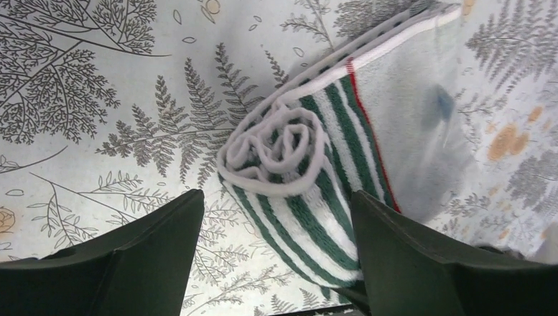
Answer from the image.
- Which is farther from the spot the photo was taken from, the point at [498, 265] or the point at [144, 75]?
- The point at [144, 75].
